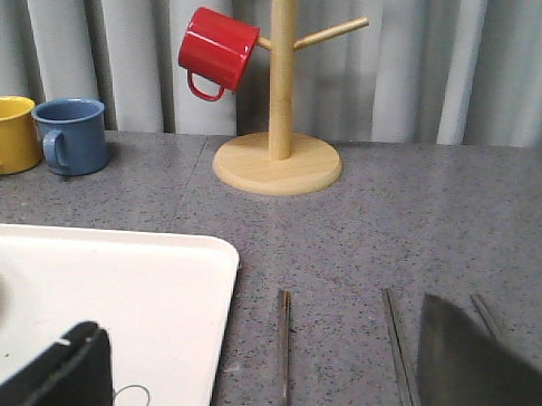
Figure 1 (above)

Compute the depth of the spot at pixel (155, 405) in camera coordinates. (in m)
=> 0.337
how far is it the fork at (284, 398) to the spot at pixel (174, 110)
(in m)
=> 0.473
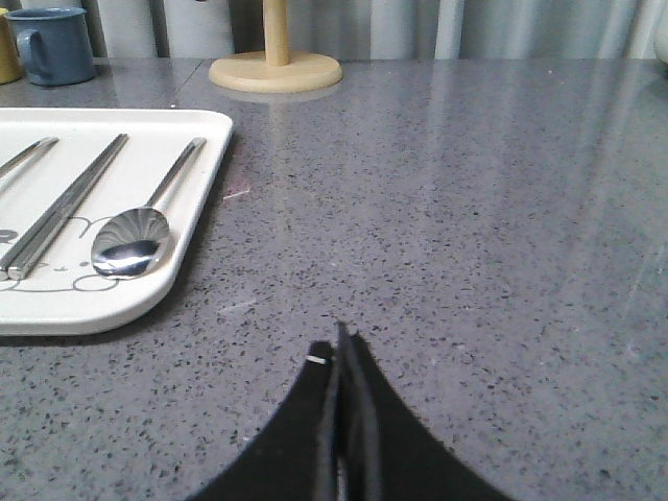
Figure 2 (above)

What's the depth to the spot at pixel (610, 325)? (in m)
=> 0.222
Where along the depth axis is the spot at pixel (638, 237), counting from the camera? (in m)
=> 0.284
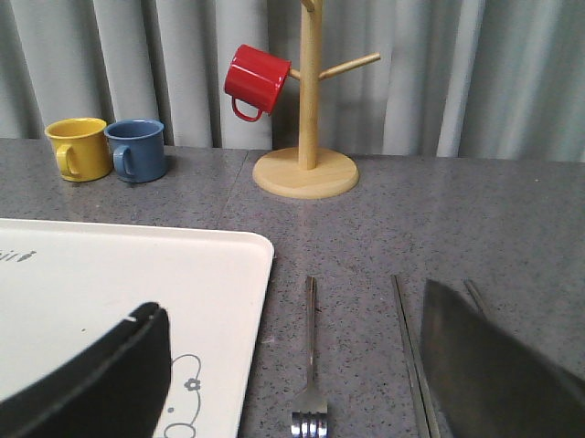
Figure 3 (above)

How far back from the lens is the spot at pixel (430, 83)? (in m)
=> 0.658
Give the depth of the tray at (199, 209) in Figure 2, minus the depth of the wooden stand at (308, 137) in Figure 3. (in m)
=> -0.315
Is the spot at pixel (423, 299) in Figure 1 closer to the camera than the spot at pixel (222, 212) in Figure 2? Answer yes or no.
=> no
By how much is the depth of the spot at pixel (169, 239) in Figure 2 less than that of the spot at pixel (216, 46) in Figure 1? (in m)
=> 0.276
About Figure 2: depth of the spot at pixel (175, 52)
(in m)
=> 0.660
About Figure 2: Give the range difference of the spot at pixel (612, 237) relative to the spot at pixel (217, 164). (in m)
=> -0.057
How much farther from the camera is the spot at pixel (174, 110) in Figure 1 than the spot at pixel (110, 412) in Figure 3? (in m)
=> 0.644
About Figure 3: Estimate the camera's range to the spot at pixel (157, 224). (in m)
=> 0.517
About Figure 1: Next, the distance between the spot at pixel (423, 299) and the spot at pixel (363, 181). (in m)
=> 0.203
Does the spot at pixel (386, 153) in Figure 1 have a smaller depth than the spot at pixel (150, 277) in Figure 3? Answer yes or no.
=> no
